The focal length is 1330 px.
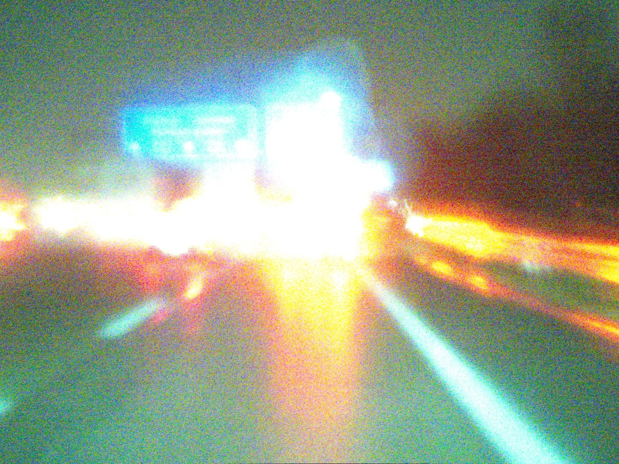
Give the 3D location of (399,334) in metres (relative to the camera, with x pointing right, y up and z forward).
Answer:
(1.09, -1.24, 16.10)

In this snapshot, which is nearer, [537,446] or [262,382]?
[537,446]

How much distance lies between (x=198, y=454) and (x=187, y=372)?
169 inches

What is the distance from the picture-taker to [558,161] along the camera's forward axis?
3840 cm

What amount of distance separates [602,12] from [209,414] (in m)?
30.1

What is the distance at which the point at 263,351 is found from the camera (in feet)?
44.9

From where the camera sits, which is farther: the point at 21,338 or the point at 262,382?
the point at 21,338

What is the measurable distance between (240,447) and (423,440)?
1241mm

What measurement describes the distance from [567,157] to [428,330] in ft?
75.3

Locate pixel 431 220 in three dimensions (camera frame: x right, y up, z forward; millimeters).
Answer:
(5667, 514, 61741)

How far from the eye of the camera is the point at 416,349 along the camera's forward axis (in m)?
14.6

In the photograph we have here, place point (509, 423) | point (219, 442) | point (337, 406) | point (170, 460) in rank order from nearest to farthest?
point (170, 460)
point (219, 442)
point (509, 423)
point (337, 406)

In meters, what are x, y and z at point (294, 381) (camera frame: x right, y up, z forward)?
(-0.13, -1.34, 11.96)

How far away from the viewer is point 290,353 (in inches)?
549

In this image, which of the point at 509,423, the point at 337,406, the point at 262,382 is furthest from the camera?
the point at 262,382

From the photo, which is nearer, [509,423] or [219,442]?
[219,442]

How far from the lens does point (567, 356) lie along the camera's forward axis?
13575 mm

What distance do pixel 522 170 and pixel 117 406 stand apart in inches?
1176

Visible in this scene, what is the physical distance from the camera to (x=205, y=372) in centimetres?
1204

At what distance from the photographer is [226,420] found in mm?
9420

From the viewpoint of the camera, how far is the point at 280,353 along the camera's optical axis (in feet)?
45.7

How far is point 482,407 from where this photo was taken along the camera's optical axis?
10.3 metres

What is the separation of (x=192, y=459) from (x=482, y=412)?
9.46ft
